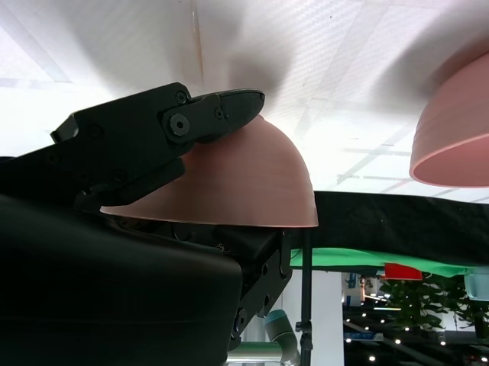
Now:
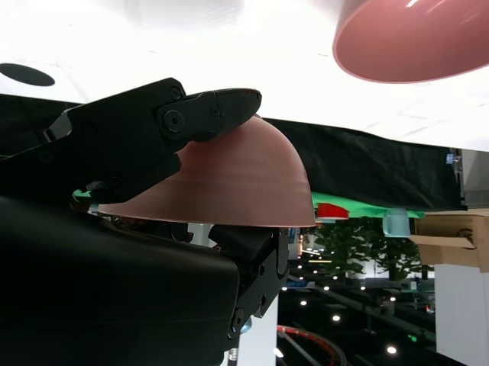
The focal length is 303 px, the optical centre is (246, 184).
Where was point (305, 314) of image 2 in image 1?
out of view
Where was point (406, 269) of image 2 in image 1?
out of view
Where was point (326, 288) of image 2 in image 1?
[397, 341]
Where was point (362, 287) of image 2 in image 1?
[442, 342]
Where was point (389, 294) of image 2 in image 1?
[478, 353]
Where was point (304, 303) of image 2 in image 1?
[372, 358]
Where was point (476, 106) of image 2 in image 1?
out of view
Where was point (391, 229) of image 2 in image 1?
[476, 291]
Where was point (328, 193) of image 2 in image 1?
[397, 252]
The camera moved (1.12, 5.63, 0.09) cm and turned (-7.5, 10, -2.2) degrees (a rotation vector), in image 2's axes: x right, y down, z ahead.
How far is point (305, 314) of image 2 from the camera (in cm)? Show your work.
In image 1: out of view, so can't triangulate
Depth by eye ≈ 471.6 cm
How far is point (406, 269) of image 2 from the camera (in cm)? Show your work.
In image 1: out of view, so can't triangulate
Depth by eye ≈ 347.2 cm
